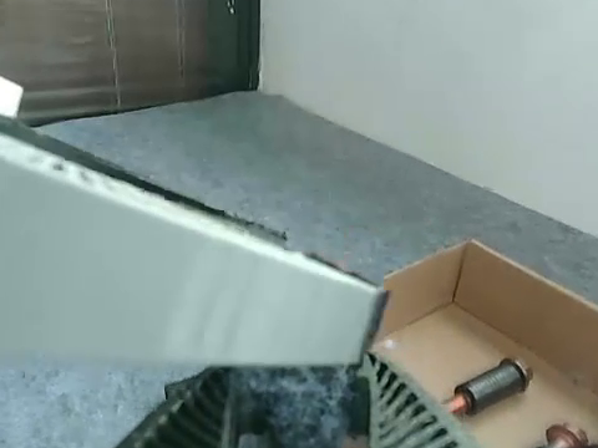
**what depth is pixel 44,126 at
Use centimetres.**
63.6 cm.

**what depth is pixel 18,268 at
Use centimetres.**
6.4 cm.

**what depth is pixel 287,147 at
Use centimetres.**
62.4 cm.

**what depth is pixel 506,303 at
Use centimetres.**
34.1 cm.

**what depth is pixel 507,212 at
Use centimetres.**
50.9 cm.

